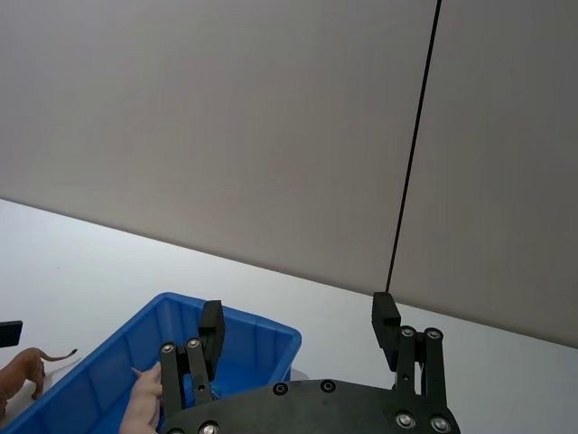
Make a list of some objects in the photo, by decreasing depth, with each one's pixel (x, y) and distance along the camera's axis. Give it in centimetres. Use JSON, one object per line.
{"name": "brown toy animal", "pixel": [28, 363], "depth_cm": 35.1}
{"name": "blue plastic bin", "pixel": [93, 398], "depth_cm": 33.2}
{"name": "brown toy animal", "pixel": [142, 414], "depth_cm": 32.1}

